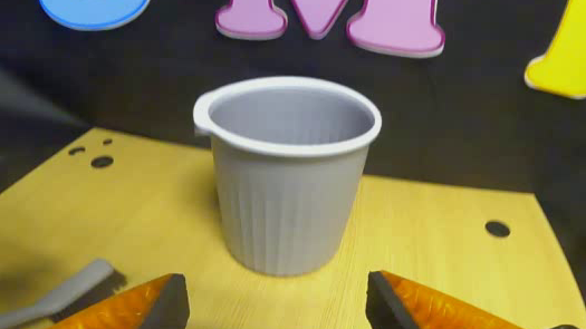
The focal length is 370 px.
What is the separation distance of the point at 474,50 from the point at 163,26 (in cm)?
50.9

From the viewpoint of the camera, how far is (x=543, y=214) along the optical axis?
2.019 ft

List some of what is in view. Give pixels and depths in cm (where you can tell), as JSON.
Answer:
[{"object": "bin", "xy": [286, 177], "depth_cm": 36.4}, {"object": "desktop", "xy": [445, 254], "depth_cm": 54.0}, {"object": "broom", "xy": [44, 301]}]

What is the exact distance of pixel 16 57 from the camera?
0.601 metres

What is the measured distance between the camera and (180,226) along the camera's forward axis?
0.570 metres

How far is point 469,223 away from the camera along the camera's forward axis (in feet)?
1.975

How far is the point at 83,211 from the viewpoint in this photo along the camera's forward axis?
0.571 m

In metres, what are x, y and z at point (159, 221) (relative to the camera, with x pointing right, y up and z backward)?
(-0.227, -0.115, -0.576)

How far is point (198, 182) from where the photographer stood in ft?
2.215

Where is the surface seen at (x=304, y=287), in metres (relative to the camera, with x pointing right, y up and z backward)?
(0.018, -0.201, -0.487)

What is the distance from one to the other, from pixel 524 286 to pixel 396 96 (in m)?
0.426

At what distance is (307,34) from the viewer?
50.2 cm

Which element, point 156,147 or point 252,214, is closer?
point 252,214

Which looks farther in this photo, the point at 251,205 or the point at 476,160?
the point at 476,160

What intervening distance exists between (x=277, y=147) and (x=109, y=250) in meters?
0.369

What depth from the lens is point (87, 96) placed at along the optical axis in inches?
26.67

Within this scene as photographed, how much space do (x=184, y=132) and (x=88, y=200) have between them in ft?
0.829
